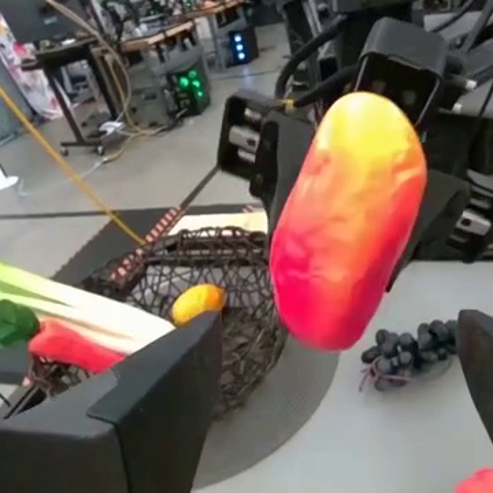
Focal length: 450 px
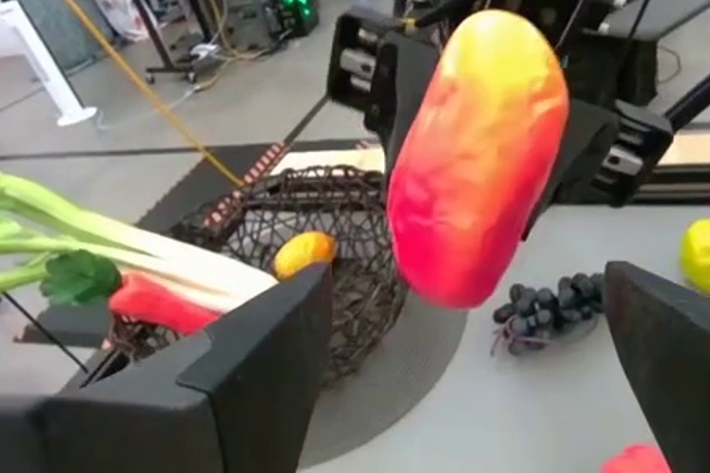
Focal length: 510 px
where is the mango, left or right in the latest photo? right
